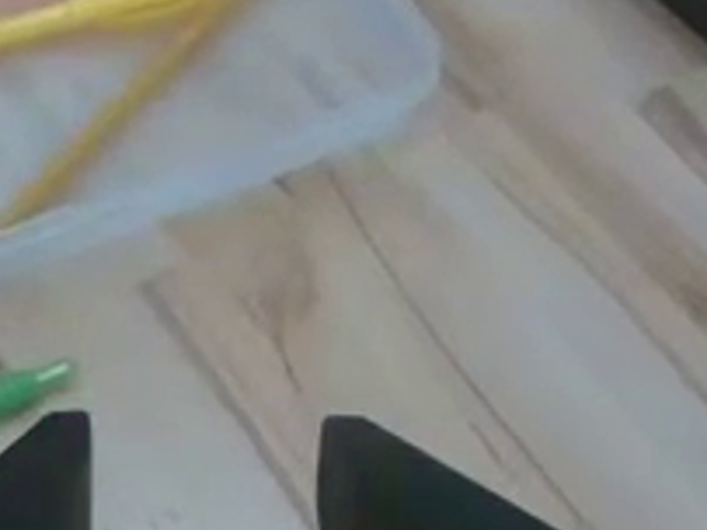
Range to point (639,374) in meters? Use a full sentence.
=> The camera depth at point (639,374) is 0.386 m.
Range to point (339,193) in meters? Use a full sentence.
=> The camera depth at point (339,193) is 0.400 m.
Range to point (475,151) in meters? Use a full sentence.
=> The camera depth at point (475,151) is 0.421 m.
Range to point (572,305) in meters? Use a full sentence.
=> The camera depth at point (572,305) is 0.395 m.
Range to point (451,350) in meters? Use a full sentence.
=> The camera depth at point (451,350) is 0.376 m.
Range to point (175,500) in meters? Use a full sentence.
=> The camera depth at point (175,500) is 0.328 m.
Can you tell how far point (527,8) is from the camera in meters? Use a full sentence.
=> The depth of point (527,8) is 0.466 m.
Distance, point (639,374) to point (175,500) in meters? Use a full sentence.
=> From point (639,374) to point (175,500) it is 0.154 m.
